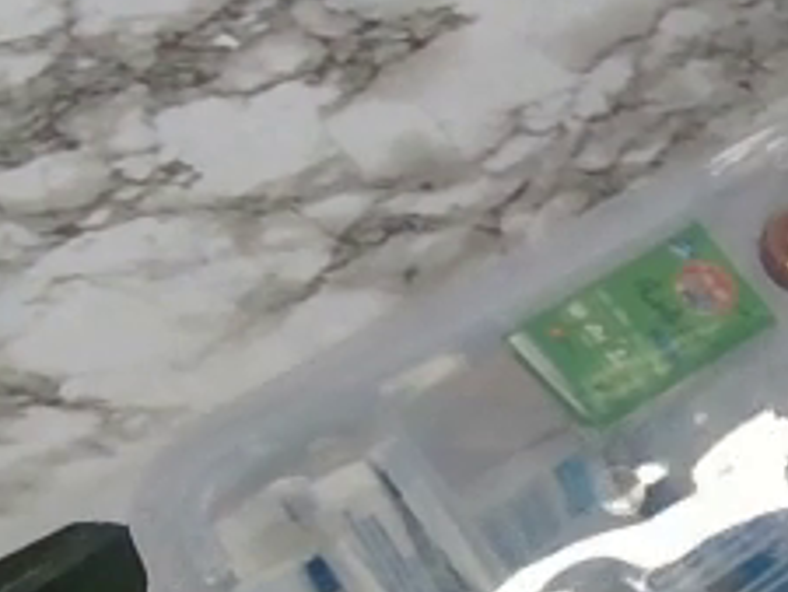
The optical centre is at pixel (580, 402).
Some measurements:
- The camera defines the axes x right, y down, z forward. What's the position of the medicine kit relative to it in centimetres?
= (-0.8, 4.0, 29.9)
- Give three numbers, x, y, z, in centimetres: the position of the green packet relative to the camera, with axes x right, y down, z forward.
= (2.1, -2.2, 33.5)
